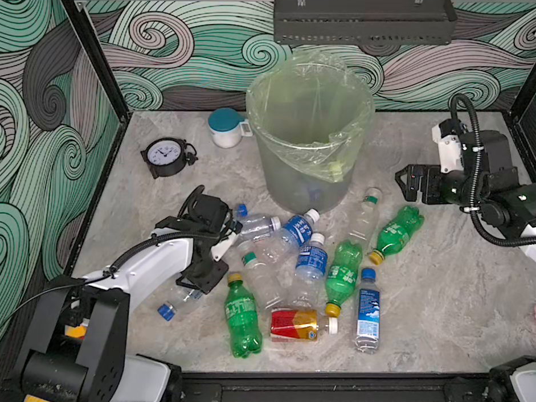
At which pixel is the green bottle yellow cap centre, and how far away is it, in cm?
(342, 274), 85.1 cm
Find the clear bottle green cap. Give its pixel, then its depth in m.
(361, 226), 1.004 m
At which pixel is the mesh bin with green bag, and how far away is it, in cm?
(303, 107), 100.7 cm
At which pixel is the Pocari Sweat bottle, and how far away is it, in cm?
(312, 263), 87.3 cm
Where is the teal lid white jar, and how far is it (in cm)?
(227, 126), 110.1 cm
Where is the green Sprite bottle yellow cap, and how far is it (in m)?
(241, 308), 0.808 m
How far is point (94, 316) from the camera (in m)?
0.438
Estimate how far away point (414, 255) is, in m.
0.947
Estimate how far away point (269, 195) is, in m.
1.046
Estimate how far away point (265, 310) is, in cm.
81.2
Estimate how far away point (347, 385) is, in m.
0.782
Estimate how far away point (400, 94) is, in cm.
123.1
